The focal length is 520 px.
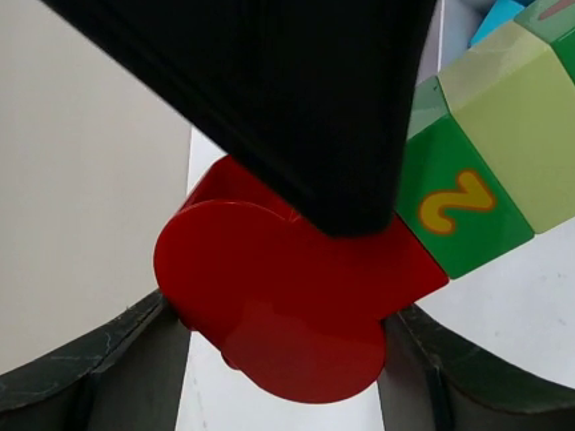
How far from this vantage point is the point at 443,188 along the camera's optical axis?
9.9 centimetres

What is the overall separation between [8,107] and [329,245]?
1.721 ft

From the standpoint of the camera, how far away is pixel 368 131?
7.7 centimetres

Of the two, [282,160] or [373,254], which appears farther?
[373,254]

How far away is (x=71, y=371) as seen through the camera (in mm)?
84

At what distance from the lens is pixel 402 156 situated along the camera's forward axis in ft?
0.269

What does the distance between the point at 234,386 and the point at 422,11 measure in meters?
0.566

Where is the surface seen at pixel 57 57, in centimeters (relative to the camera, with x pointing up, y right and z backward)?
(16.6, -24.2, -55.8)

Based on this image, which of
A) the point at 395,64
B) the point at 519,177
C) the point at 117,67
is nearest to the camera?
the point at 395,64

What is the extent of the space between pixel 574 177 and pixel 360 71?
5.0 centimetres

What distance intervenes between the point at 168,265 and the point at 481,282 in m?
0.296

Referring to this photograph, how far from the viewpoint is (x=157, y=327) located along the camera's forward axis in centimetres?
11.5

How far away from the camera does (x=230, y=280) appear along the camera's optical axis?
0.119 metres

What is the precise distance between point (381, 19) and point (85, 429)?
72mm

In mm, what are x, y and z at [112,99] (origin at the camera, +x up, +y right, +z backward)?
(132, -198, -600)

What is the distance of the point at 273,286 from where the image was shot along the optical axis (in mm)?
118

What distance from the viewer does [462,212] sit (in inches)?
3.98

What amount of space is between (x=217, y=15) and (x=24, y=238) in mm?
559

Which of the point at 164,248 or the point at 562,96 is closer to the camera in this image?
the point at 562,96

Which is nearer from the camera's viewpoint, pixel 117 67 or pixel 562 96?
pixel 562 96

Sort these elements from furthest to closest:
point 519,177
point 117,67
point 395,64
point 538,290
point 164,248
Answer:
1. point 117,67
2. point 538,290
3. point 164,248
4. point 519,177
5. point 395,64

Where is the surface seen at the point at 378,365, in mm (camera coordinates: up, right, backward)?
(-36, 22, -124)

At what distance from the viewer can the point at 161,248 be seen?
119 millimetres
